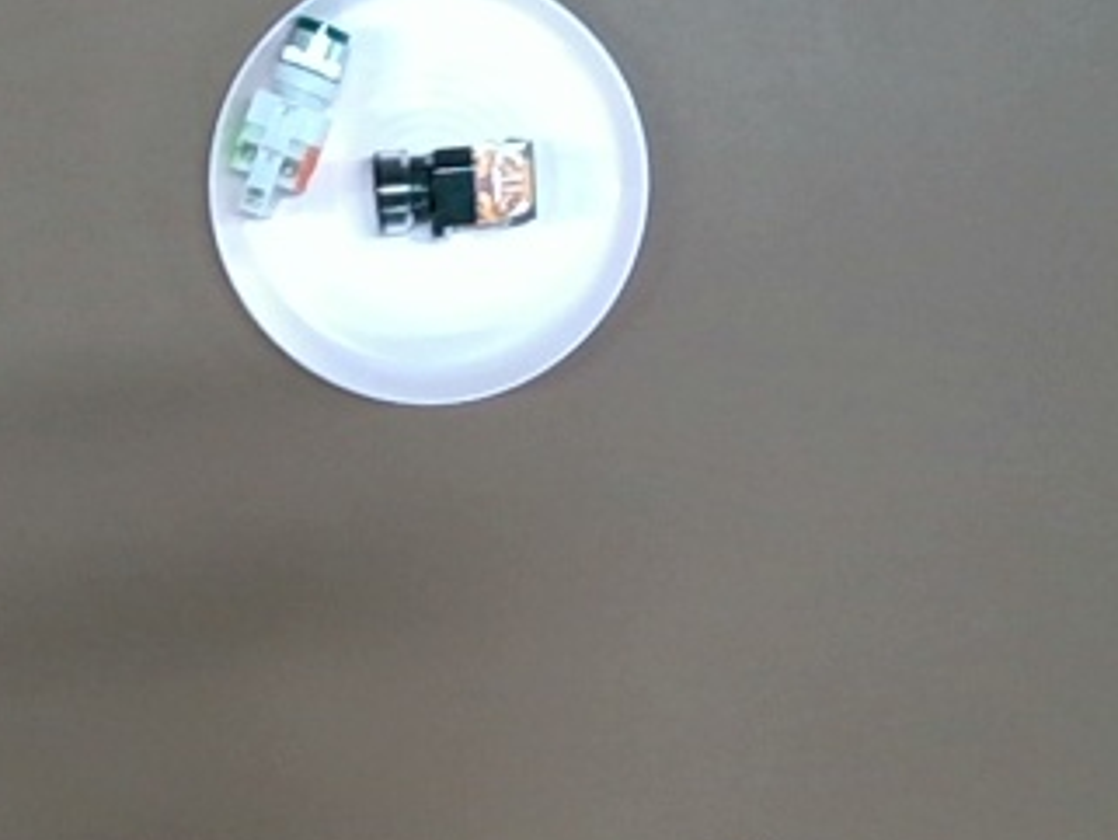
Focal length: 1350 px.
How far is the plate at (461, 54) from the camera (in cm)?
57.0
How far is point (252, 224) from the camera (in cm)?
58.1
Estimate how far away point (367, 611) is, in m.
0.612
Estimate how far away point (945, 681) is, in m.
0.606
